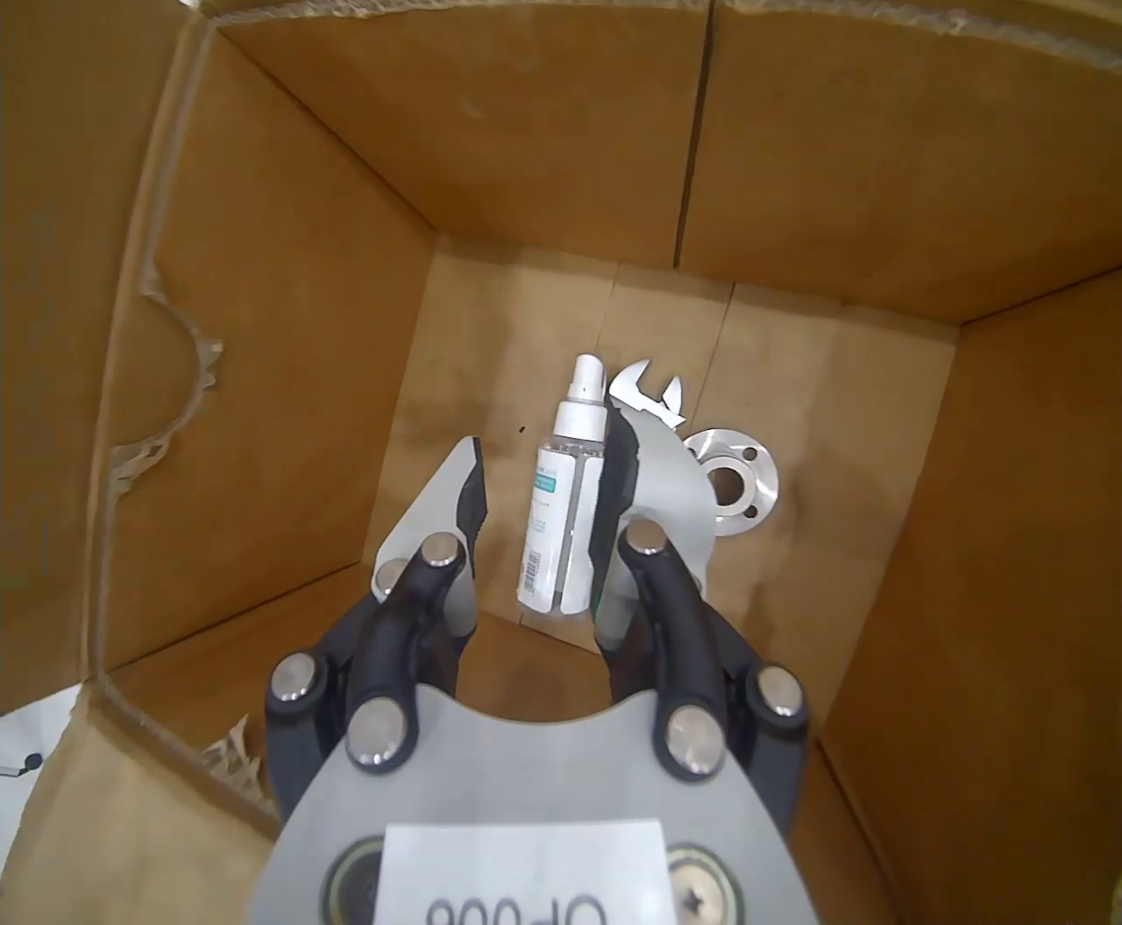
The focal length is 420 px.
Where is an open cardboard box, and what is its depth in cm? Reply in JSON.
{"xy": [264, 263], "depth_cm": 15.9}
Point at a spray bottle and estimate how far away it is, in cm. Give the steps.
Location: (557, 517)
Edges: (551, 616), (581, 354)
Apparent span = √((581 − 551)² + (616 − 354)²) = 264 px
Physical span ≈ 13.0 cm
Depth = focal length × physical span ÷ apparent span = 420 × 13.0 ÷ 264 = 20.7 cm
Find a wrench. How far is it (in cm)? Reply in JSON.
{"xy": [633, 388], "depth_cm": 22.6}
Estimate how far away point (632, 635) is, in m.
0.075
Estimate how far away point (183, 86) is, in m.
0.115
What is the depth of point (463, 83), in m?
0.124
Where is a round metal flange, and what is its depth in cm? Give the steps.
Location: (745, 477)
Edges: (721, 428), (755, 526)
Apparent span = √((755 − 721)² + (526 − 428)²) = 104 px
Physical span ≈ 5.2 cm
Depth = focal length × physical span ÷ apparent span = 420 × 5.2 ÷ 104 = 21.0 cm
